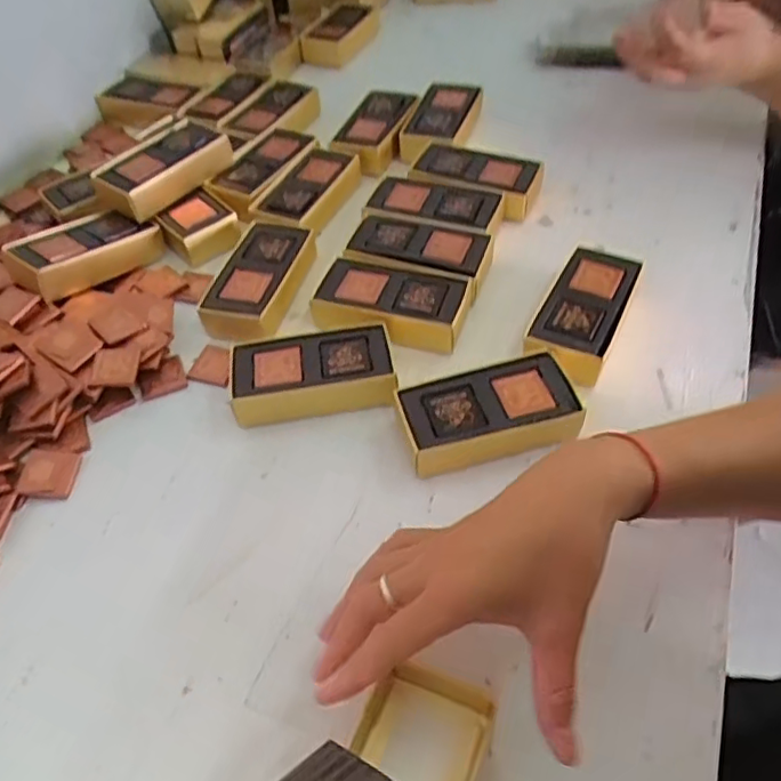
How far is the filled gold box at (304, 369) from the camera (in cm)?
48.1
